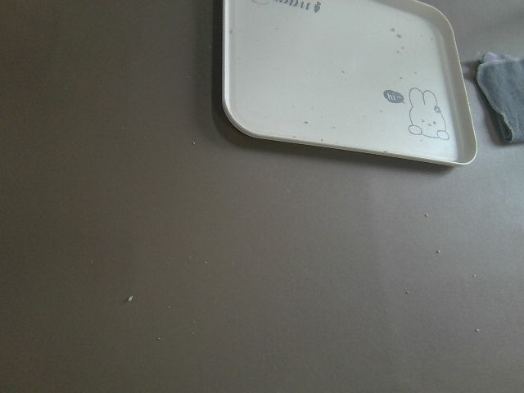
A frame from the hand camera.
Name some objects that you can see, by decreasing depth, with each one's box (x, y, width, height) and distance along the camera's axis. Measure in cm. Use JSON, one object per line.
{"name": "gray cloth", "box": [477, 53, 47, 90], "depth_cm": 50.5}
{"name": "white plastic tray", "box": [223, 0, 254, 165], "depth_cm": 43.3}

